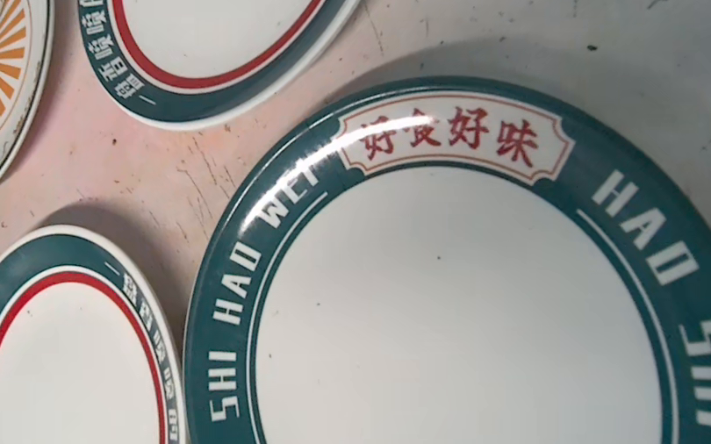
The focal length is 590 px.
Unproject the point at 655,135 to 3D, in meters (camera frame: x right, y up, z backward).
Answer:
(0.085, 0.024, -0.189)

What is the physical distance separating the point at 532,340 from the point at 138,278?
0.525 ft

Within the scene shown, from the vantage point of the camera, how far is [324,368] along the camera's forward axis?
0.223m

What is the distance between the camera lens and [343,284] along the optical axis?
0.728 ft

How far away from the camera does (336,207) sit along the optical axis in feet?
0.732

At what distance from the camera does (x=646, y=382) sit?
178 mm

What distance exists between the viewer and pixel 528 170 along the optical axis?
0.194 m

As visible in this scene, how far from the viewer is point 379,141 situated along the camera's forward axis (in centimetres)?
21.4

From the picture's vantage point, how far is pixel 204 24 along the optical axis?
0.271 metres

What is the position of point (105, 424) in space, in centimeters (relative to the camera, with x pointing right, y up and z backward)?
(-11.9, -9.0, -26.9)

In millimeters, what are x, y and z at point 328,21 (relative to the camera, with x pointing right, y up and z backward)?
(-11, 71, -223)

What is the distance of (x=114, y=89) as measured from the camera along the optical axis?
271 mm

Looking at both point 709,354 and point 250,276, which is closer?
point 709,354

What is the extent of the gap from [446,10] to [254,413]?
0.159 meters

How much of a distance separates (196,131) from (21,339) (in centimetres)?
15.2

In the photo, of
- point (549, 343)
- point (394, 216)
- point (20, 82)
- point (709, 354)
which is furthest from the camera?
point (20, 82)

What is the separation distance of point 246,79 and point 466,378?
5.46 inches

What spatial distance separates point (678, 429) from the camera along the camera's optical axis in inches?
6.76

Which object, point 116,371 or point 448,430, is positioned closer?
point 448,430

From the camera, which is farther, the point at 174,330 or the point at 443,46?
the point at 174,330

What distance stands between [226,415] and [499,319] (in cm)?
10.9

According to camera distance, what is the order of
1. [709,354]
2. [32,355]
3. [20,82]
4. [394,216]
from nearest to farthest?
[709,354], [394,216], [32,355], [20,82]

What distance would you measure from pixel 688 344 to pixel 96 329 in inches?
9.57
